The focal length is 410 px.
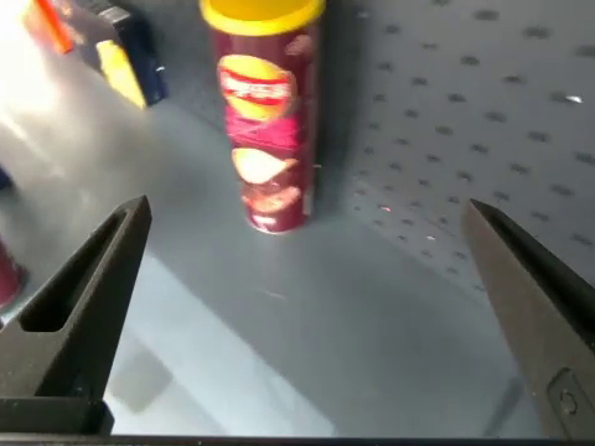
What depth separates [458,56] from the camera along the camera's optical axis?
0.221 metres

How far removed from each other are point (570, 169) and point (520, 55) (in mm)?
67

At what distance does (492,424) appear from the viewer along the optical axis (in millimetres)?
290

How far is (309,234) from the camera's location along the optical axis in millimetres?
380

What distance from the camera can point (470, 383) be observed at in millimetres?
305

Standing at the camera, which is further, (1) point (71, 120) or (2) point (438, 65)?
(1) point (71, 120)

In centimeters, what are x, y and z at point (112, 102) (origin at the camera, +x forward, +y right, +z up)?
(49.9, -23.5, 15.3)

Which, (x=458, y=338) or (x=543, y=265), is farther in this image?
(x=458, y=338)

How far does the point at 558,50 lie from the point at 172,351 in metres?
0.317

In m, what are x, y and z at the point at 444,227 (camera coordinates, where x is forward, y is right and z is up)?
(0.313, 0.112, -0.003)

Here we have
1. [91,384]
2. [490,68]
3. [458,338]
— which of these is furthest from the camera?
[458,338]

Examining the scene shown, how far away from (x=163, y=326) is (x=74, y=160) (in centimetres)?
23.6

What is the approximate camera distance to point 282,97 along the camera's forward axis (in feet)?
0.848

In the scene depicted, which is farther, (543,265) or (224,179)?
(224,179)

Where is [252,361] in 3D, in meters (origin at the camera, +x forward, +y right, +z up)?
(0.318, -0.036, -0.110)

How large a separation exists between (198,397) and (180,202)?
19.0 centimetres

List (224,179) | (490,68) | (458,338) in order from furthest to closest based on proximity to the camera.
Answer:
(224,179)
(458,338)
(490,68)

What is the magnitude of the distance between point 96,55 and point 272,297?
1.215 feet

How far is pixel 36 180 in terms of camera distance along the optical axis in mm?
427

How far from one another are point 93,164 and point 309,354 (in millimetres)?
315

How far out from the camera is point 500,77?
0.213 meters

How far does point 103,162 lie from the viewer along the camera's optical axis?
1.443ft

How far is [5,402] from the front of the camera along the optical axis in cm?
5.9
